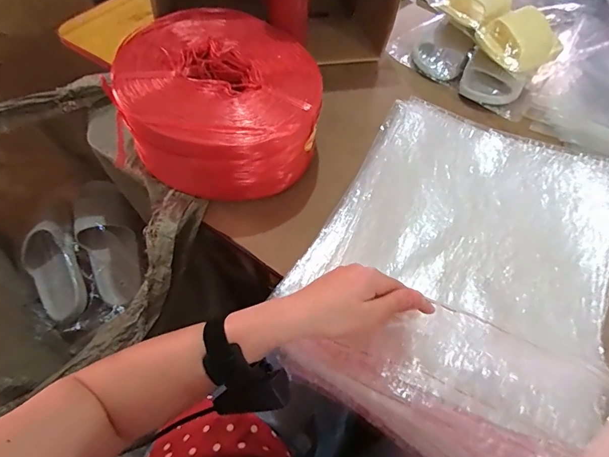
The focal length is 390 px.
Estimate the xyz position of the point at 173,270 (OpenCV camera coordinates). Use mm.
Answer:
(-180, 56, 544)

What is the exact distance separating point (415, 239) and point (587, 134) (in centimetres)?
44.0

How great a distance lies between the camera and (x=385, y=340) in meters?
0.42

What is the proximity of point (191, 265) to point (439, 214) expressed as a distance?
1.466ft

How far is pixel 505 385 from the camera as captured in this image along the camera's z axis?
400 millimetres

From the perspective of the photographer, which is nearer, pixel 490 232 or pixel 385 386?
pixel 385 386

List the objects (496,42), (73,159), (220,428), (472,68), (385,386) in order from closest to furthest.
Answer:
1. (385,386)
2. (220,428)
3. (496,42)
4. (472,68)
5. (73,159)

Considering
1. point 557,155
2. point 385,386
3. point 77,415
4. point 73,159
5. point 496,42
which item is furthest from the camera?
point 73,159

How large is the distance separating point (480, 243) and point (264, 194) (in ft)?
0.99

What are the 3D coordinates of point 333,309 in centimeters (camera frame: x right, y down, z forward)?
(2.7, 7.1, 35.2)

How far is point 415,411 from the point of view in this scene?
39.8cm

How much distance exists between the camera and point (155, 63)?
1.704 ft

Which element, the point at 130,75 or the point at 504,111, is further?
the point at 504,111

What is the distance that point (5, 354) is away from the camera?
1.946 feet

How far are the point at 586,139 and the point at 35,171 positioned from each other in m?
1.10

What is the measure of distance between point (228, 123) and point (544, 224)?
428 mm

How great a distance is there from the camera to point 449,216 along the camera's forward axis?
1.676ft

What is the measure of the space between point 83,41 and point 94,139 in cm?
30.5

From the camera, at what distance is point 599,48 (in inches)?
30.02

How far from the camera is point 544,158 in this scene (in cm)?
54.3

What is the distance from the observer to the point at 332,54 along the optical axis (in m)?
0.78

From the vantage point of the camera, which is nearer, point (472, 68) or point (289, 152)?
point (289, 152)

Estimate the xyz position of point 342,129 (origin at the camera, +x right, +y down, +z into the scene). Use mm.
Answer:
(70, -184, 709)
